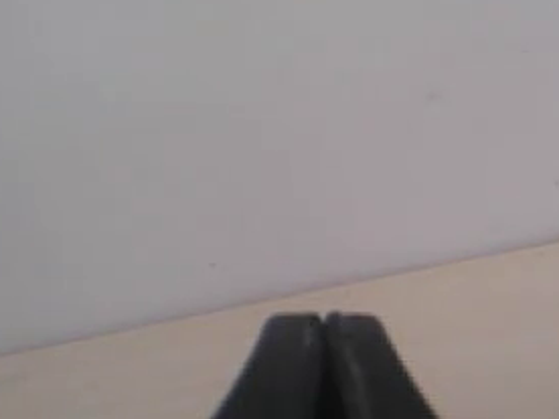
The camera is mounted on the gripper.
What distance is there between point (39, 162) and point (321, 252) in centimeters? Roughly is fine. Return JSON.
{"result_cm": 20}
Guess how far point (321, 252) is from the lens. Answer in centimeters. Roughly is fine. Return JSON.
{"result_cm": 71}
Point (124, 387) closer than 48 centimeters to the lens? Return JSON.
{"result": false}
